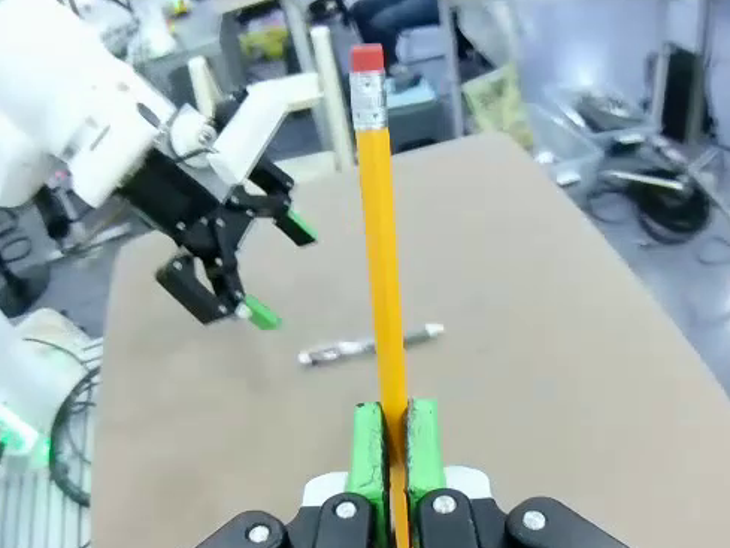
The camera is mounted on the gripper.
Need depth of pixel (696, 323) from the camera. Approx. 56.9 in
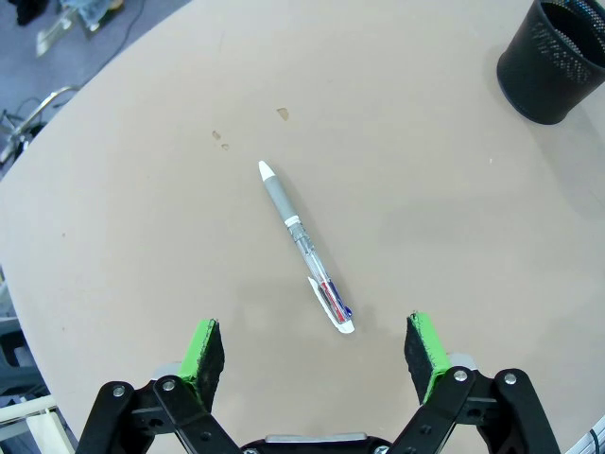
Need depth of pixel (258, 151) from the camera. Approx. 10.4 in
